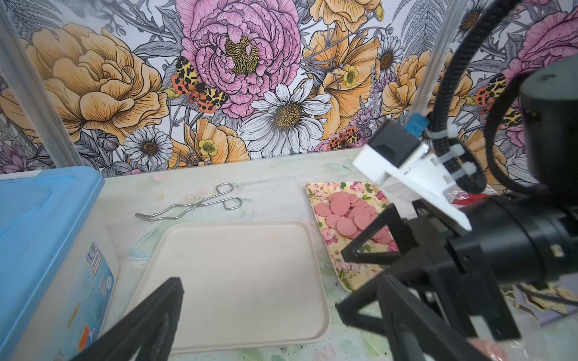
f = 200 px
Give the 3D distance separating the spot at [444, 269] and the spot at [479, 99]. Measure in centimetres. Just the number.
82.9
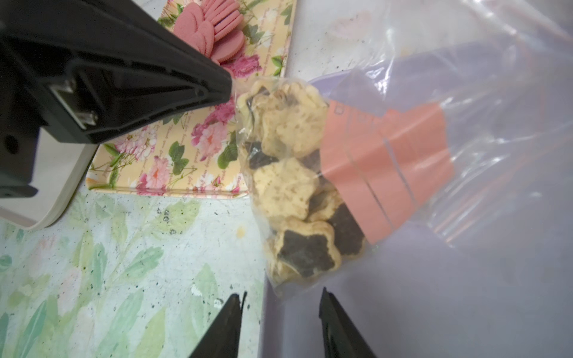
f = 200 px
Give the 3D distance separating the spot at [84, 102] and the spot at [170, 221]. Measure in centimetres. Just the number.
10.3
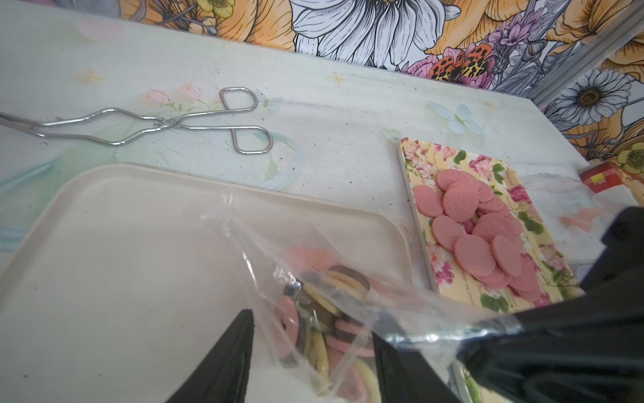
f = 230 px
Give the 3D distance separating the spot at [59, 70] and the spot at [526, 351]. Measure in centimetres. Just the number.
42.7
